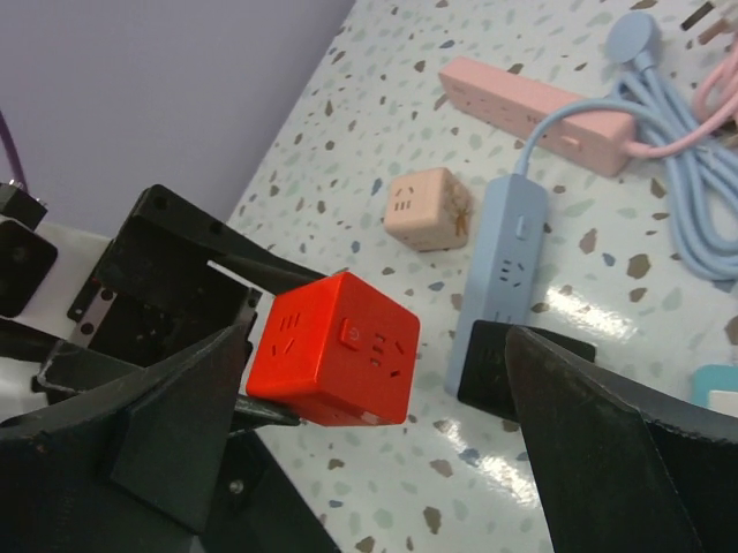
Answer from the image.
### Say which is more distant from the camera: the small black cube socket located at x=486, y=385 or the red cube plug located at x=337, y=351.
The small black cube socket.

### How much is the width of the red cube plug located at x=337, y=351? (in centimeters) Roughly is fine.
8 cm.

